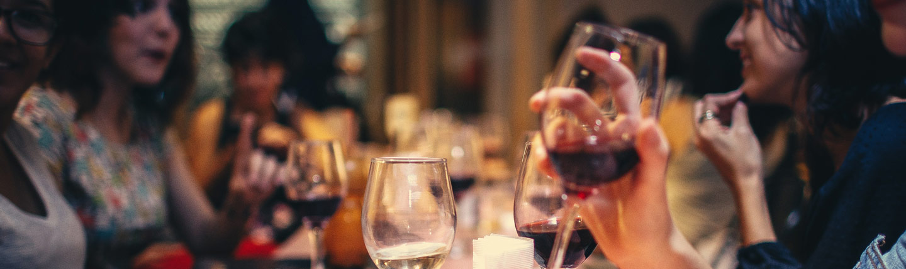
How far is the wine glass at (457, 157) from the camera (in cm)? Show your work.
Edge pixels: (458, 124), (458, 199)
Physical size ≈ 19.5 cm
Size in the image = 199 - 124 = 75 px
Focal length ≈ 520 px
Depth = focal length × physical size / size in the image = 520 × 19.5 / 75 = 135.2 cm
